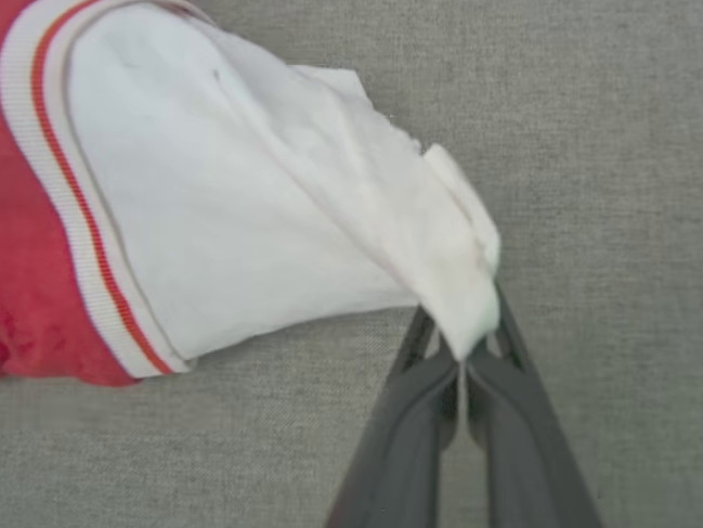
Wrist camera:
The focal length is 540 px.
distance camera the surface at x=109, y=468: From the lens, the surface at x=109, y=468 is about 17.7 centimeters away.
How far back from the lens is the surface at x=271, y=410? The image puts the surface at x=271, y=410 at a depth of 16.6 centimeters.
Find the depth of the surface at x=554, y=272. The surface at x=554, y=272 appears at a camera distance of 15.1 centimeters.
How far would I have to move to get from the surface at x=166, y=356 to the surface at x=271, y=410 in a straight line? Measured in 3D, the distance from the surface at x=166, y=356 to the surface at x=271, y=410 is 3.4 centimeters.
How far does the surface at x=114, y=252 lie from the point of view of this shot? The surface at x=114, y=252 has a depth from the camera of 14.5 centimeters.
